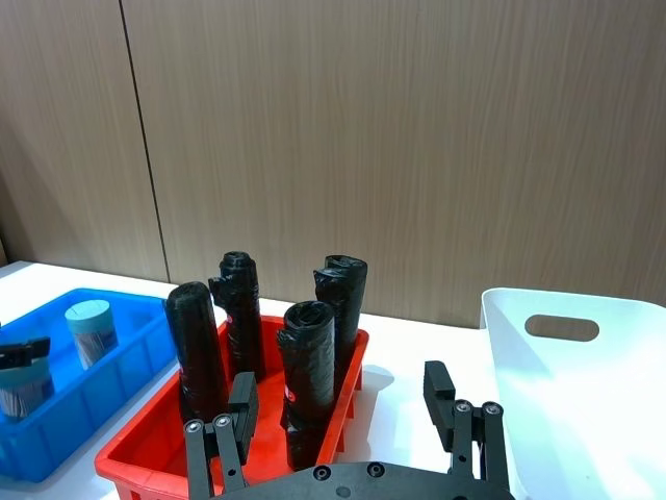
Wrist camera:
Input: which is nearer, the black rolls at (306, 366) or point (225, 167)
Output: The black rolls at (306, 366)
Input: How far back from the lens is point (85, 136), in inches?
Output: 27.7 in
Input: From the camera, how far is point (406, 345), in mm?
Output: 576 mm
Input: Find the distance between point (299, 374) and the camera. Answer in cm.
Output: 32.7 cm
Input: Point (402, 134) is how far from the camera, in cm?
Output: 54.3 cm
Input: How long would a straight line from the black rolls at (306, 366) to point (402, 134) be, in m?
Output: 0.348 m
